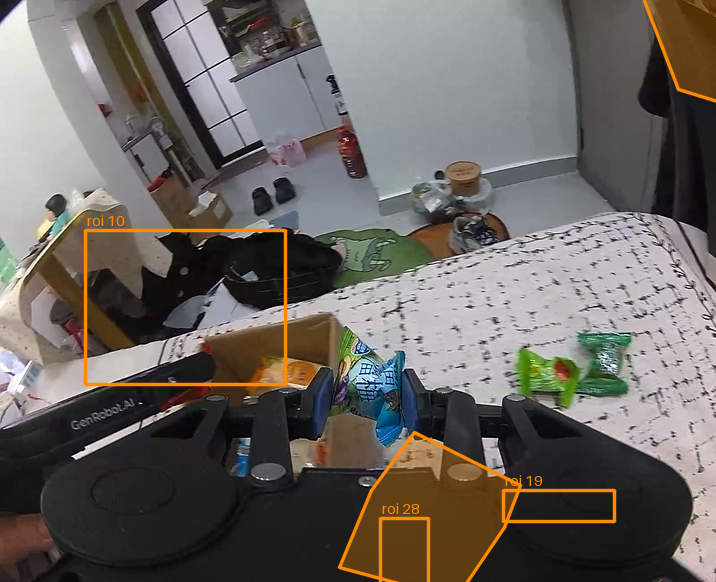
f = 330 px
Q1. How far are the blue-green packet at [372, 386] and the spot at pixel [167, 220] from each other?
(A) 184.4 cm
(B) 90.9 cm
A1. A

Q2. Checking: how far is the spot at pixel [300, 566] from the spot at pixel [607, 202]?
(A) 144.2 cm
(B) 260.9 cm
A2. A

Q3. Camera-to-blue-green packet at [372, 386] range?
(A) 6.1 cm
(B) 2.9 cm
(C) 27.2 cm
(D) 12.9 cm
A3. D

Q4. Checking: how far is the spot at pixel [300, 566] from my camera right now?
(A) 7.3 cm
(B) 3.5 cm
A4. B

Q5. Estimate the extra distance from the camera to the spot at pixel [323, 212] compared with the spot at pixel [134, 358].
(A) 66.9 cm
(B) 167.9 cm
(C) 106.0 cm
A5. C

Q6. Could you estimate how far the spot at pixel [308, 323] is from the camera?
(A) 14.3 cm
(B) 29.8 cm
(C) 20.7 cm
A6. B

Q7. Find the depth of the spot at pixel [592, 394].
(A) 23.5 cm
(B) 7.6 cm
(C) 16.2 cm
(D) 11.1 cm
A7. A

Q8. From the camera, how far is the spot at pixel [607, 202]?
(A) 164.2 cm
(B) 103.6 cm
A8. B

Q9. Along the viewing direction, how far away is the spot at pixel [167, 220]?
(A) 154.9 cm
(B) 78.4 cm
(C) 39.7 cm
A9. A

